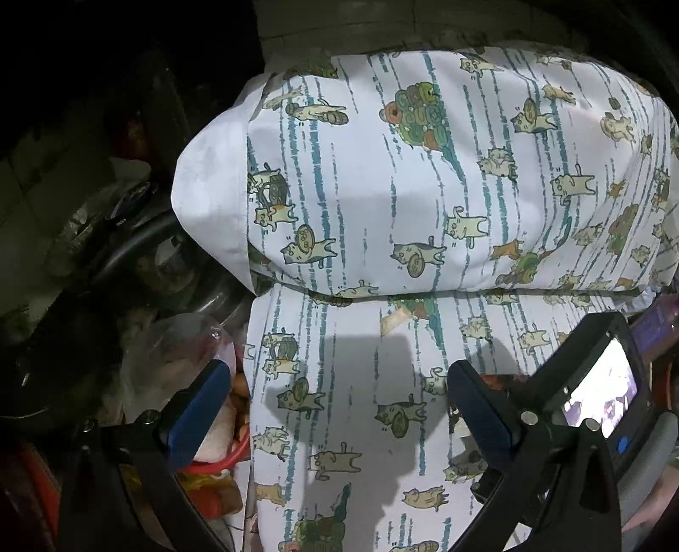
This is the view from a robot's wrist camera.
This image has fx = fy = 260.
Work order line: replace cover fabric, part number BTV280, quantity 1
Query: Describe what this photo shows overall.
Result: White fabric printed with small cartoon animals and blue-green broken stripes fills much of the view, with a rounded, bulging part at the top and a flatter part below. Two dark gripper fingers reach in from the bottom, and a handheld device with a lit screen is on the right. The left side is dim and cluttered, with a clear plastic bag and a red container.
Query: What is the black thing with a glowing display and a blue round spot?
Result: A handheld device with a screen
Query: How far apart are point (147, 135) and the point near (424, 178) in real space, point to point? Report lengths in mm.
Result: 500
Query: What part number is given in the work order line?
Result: BTV280
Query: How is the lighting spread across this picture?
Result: Bright in the middle, dark around the edges
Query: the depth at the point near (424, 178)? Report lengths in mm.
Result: 210
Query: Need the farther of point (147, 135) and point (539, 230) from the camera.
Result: point (147, 135)
